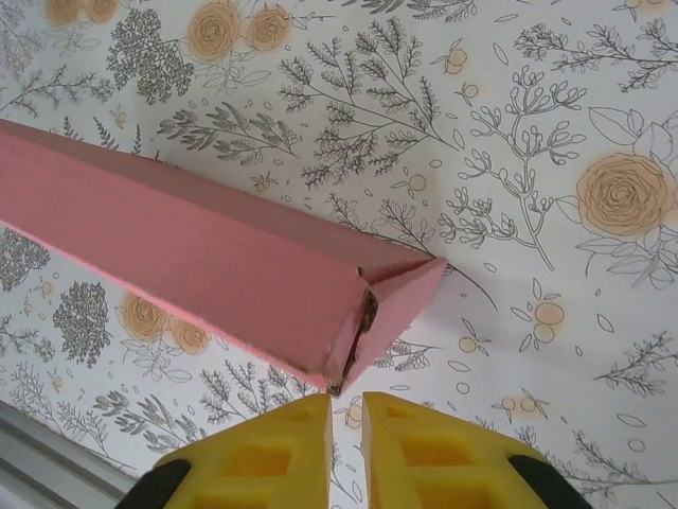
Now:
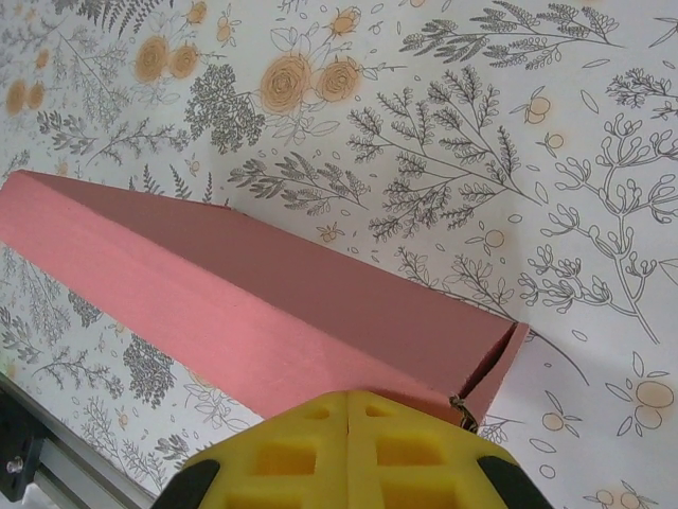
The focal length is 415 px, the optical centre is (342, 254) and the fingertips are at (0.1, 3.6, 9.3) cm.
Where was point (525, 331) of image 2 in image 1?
[444, 264]
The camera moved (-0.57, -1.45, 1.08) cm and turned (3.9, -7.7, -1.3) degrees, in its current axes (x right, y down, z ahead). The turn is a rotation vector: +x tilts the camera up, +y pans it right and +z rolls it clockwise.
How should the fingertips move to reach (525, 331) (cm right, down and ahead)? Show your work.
In image 1: (444, 264)
Lens distortion: small
Without the rotation = (444, 264) rotated by (-3.9, 7.7, 1.3) degrees = (506, 297)
Shift in y = 297 - 331 = -34 px
Pixels from centre = 297 - 254 = 43 px
Depth = (focal length * move down - pixels from centre * move ahead) / shift = (415 * (-1.45) - 43 * 1.08) / (-34) = (-601.75 - 46.44) / (-34) = -648.19 / (-34) = 19.1 cm
Right of the camera = (x - centre x) * depth / focal length = (525 - 342) * 19.1 / 415 = 8.4 cm
Down from the camera = (y - centre y) * depth / focal length = (331 - 254) * 19.1 / 415 = 3.5 cm
Offset = (right, down, depth) - fingertips = (8.4, 3.5, 19.1) - (0.1, 3.6, 9.3) = (8.3, -0.1, 9.8) cm
Would the fingertips close on that exact spot? no
